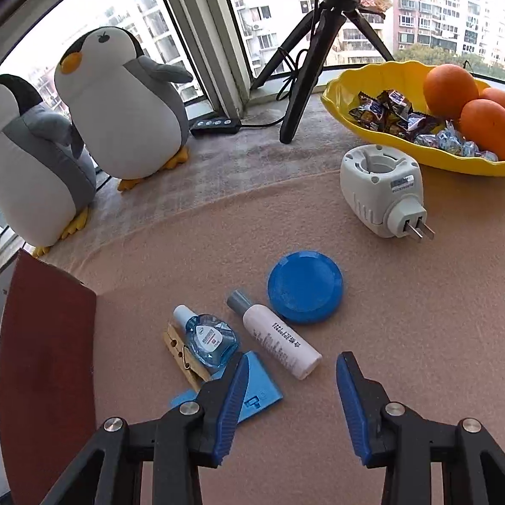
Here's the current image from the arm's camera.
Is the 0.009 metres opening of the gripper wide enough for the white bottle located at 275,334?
Nope
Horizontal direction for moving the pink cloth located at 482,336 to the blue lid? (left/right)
left
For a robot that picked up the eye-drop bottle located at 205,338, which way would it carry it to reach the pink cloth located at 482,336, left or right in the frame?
right
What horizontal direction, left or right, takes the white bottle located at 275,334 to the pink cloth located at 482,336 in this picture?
right
